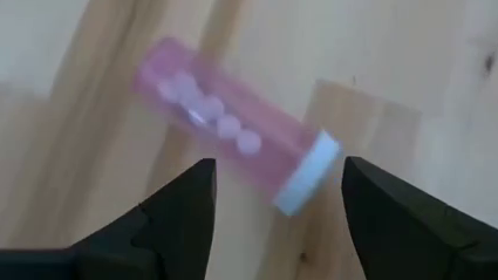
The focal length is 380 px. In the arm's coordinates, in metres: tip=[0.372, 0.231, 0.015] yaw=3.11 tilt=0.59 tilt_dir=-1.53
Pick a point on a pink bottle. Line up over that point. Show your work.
Pink bottle: at (233, 140)
Going straight down, the gripper lands at: (282, 174)
Offset right in the image: about -0.014 m
Offset up in the image: about 0.011 m
Image right, in the arm's axes = (cos(yaw), sin(yaw)) = (cos(3.11), sin(3.11)) = (-1.000, 0.032)
Image up, in the arm's axes = (-sin(yaw), cos(yaw)) = (-0.032, -1.000)
Move = offset right * image right + offset up * image up = -0.014 * (-1.000, 0.032) + 0.011 * (-0.032, -1.000) = (0.014, -0.011) m
Target = tip + move = (0.372, 0.231) + (0.014, -0.011) = (0.386, 0.220) m
Distance to move = sqrt(0.014^2 + (-0.011)^2) = 0.018 m
Lined up before the move (within 0.02 m)? 0.018 < 0.02, so yes
